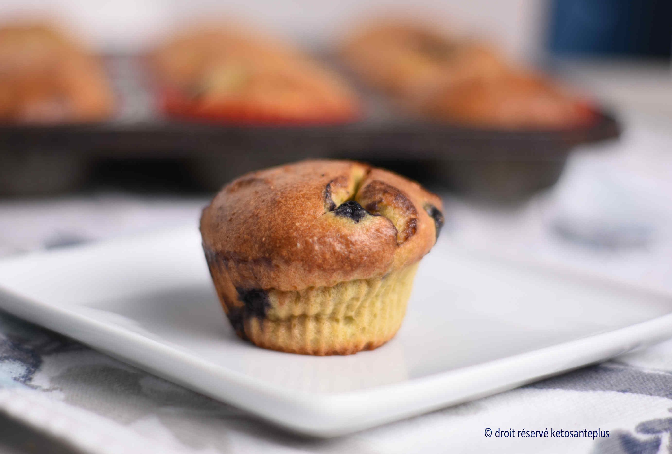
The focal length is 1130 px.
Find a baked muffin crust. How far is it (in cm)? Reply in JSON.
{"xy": [317, 225], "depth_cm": 28.9}
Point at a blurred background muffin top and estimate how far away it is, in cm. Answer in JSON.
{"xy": [247, 78], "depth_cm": 45.0}
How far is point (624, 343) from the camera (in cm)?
28.8
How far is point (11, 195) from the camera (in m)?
0.404
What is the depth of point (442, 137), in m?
0.404
